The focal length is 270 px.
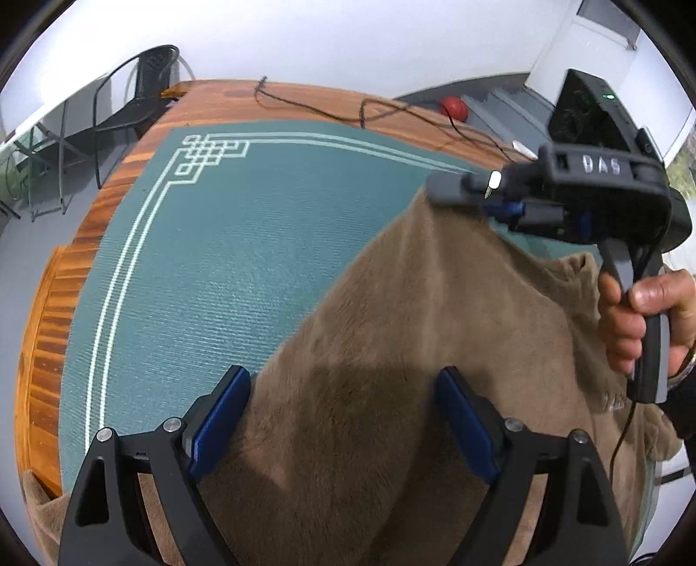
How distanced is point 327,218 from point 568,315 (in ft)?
0.750

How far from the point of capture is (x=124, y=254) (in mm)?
138

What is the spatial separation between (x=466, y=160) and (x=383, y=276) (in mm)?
282

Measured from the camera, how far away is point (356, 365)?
127 millimetres

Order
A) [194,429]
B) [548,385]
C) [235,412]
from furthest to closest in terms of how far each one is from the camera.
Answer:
[548,385]
[235,412]
[194,429]

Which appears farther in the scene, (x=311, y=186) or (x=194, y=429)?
(x=311, y=186)

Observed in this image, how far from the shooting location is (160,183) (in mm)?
174

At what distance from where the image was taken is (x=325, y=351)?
5.07 inches

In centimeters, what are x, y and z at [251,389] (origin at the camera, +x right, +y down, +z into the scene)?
(-4.4, 4.4, 11.9)

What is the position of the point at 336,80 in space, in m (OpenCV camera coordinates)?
(-0.041, -1.387, 1.305)

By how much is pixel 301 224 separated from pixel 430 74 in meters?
1.974

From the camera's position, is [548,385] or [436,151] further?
[436,151]

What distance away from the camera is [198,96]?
279 millimetres

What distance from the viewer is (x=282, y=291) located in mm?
152

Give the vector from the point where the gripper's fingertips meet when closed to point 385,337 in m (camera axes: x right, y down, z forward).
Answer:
(0.022, -0.015, 0.005)

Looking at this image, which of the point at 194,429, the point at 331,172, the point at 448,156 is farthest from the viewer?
the point at 448,156

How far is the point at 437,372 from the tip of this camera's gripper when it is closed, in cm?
5.1

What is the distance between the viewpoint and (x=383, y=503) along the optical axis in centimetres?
10.0

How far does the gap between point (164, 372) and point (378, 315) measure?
11.9 centimetres

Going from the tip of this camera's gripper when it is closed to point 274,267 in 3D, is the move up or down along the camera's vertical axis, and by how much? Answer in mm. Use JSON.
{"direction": "up", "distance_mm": 53}

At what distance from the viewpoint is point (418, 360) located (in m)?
0.133

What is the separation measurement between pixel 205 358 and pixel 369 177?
0.647 ft

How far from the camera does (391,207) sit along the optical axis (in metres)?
0.210

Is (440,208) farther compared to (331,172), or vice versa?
(331,172)

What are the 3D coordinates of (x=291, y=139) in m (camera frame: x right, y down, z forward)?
(-0.051, -0.159, 0.233)

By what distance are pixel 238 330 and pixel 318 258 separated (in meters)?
0.067

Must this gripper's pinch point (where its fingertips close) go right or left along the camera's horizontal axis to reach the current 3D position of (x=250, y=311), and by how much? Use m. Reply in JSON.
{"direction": "left", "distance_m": 0.050}
